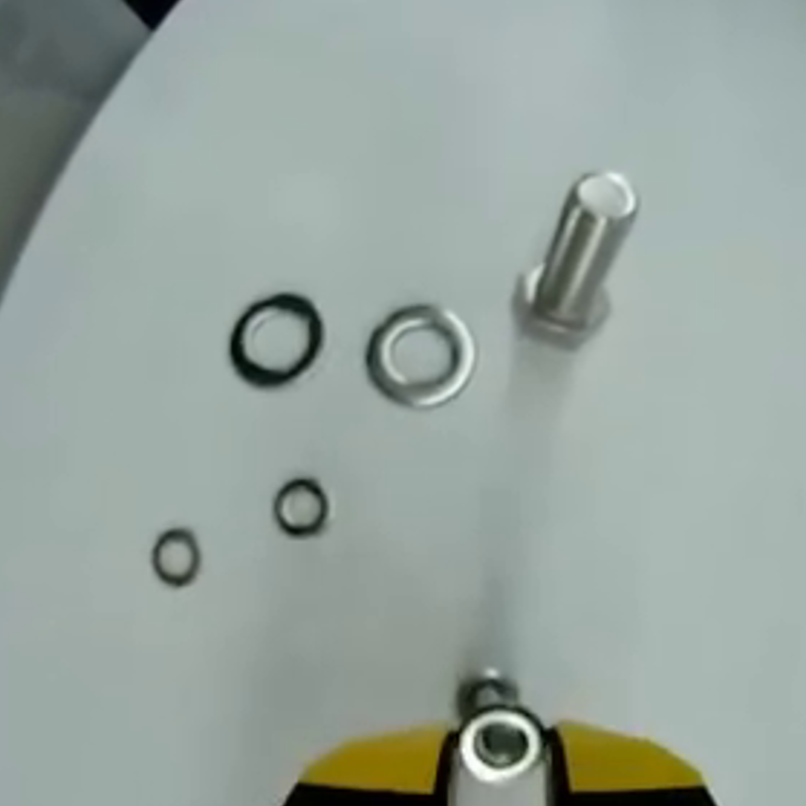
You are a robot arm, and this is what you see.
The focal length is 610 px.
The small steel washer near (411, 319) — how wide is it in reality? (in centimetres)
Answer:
Maybe 3.6 cm.
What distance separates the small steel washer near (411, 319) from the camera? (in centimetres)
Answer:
Roughly 20.4 cm from the viewpoint.
